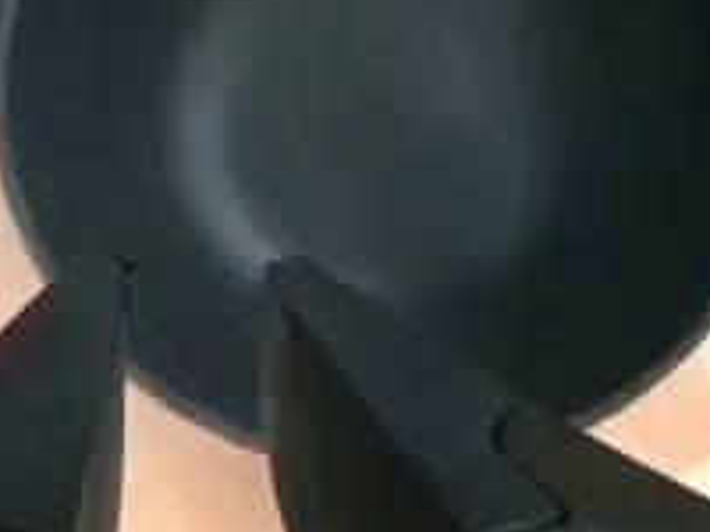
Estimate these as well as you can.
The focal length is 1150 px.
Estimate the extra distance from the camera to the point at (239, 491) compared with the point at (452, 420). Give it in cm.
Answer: 20.4 centimetres
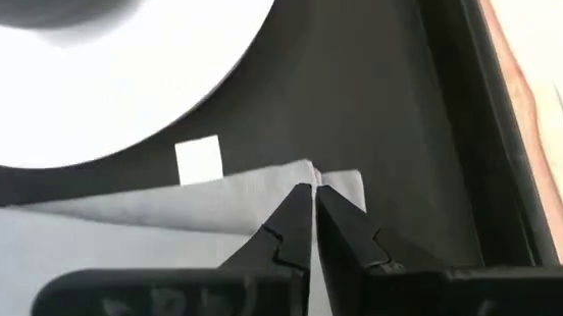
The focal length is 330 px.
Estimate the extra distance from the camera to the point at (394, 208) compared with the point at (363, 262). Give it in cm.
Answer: 9.7 centimetres
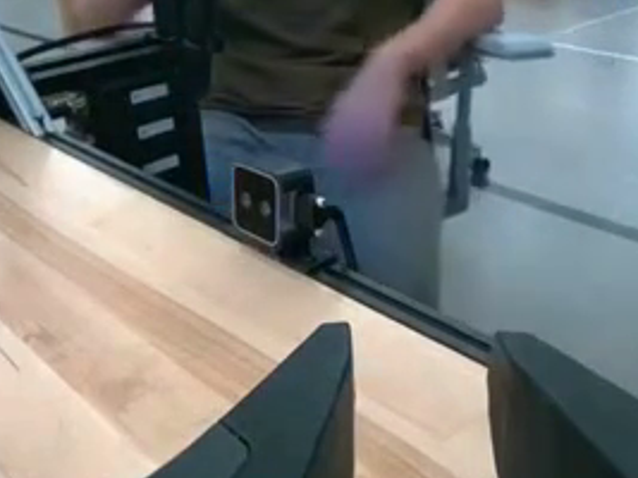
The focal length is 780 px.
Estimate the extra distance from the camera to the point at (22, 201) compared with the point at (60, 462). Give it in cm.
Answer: 22.1 centimetres
